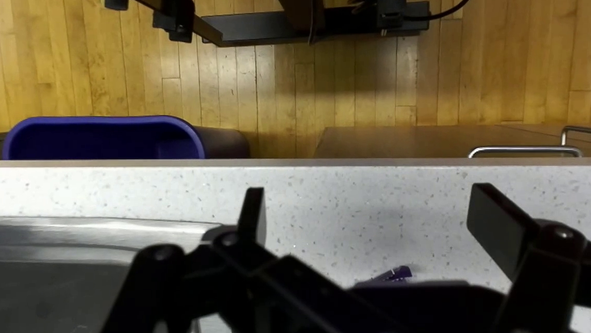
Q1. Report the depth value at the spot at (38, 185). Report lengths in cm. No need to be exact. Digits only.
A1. 30

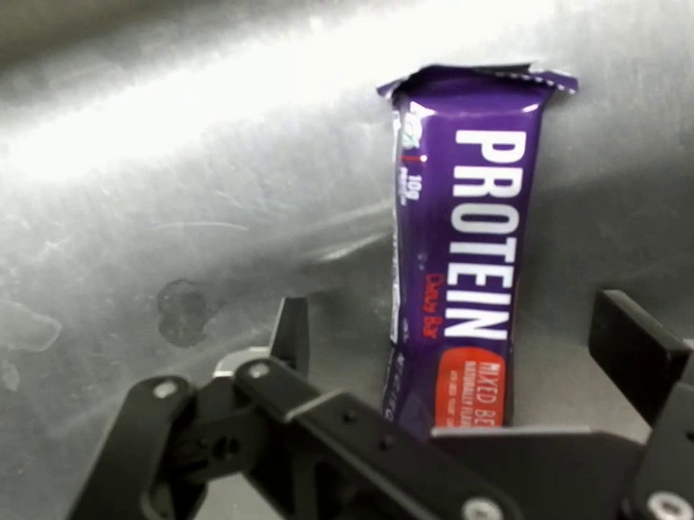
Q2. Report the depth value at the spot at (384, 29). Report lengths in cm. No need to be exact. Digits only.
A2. 15

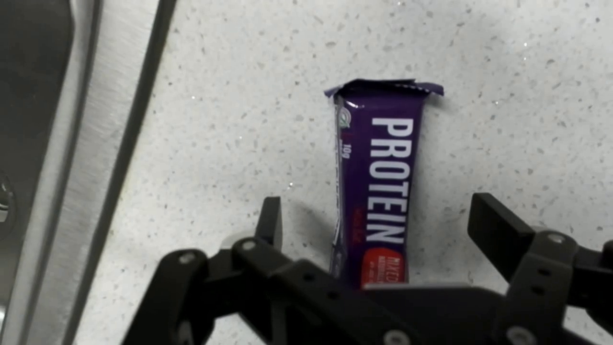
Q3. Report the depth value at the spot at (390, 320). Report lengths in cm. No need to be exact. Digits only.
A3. 7

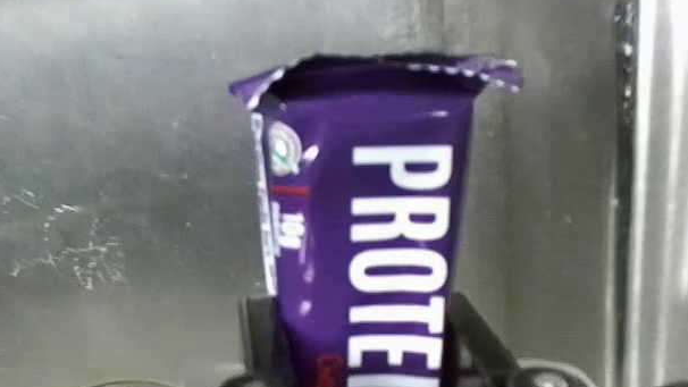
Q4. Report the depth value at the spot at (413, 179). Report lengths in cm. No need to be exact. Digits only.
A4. 14

